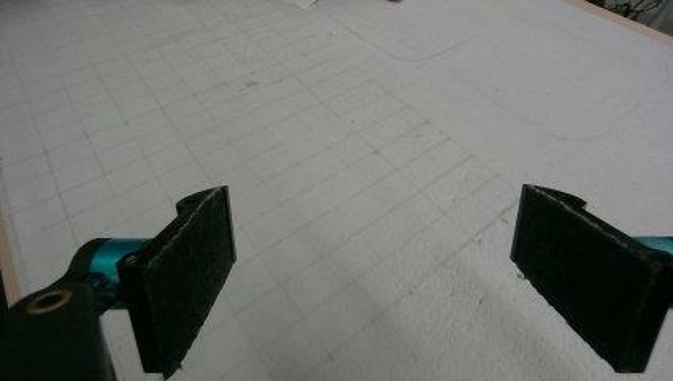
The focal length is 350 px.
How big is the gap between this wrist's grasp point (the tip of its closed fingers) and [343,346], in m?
0.07

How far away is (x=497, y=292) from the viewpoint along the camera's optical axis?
16.4cm

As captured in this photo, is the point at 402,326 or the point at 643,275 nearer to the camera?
the point at 643,275

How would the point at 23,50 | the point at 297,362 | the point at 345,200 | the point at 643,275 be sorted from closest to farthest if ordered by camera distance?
the point at 643,275 < the point at 297,362 < the point at 345,200 < the point at 23,50

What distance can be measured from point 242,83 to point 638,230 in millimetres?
266

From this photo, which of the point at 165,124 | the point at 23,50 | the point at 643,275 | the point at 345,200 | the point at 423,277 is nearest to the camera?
the point at 643,275

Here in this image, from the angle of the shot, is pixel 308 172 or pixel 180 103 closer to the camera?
pixel 308 172

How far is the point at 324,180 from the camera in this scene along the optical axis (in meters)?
0.20

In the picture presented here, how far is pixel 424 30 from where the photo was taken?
313 mm

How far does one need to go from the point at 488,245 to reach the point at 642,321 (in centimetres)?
12.0

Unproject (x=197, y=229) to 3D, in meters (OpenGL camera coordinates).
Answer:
(-0.032, -0.009, -0.080)

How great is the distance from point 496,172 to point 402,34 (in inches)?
6.51

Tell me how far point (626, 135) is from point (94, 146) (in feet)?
1.16

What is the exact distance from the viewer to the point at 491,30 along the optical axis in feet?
1.04

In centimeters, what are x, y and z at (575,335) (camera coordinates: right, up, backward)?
(10.7, -6.5, -15.3)

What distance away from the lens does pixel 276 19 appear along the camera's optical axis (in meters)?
0.32

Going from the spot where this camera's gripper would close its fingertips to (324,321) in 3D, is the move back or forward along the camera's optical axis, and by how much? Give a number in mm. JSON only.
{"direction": "forward", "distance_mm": 40}

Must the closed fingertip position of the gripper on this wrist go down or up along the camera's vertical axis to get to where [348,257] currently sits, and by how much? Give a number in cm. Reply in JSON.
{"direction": "down", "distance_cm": 2.7}

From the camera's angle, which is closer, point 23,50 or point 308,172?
point 308,172

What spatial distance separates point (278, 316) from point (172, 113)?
0.522 ft

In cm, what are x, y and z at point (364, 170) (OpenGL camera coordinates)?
(1.7, 1.2, -20.8)

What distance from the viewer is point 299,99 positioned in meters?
0.25

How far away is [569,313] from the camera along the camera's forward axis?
0.08 metres

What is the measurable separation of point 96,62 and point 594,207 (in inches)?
14.14

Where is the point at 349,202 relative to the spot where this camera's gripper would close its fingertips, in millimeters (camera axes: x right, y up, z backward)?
(-1, 0, -81)

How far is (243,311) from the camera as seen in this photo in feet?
0.51

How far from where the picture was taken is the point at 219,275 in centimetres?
9.0
